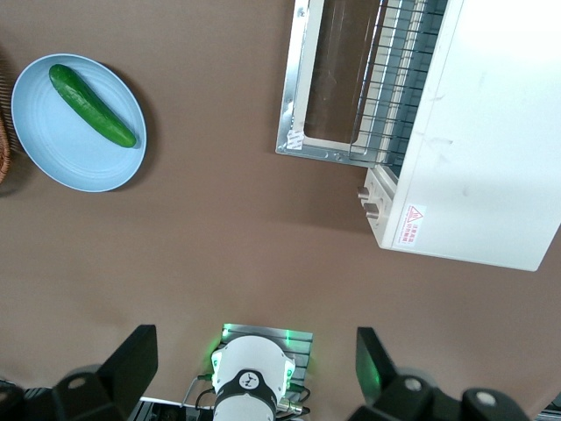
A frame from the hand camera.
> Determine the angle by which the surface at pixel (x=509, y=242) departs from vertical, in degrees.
89 degrees.
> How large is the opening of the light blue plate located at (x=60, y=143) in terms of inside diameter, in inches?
8.2 inches.
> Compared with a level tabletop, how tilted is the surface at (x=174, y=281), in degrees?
0 degrees.
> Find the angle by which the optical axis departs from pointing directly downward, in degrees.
22 degrees.
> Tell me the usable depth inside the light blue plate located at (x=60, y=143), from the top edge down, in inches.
0.8 inches.
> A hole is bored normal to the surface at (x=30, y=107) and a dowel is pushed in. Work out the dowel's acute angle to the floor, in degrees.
64 degrees.
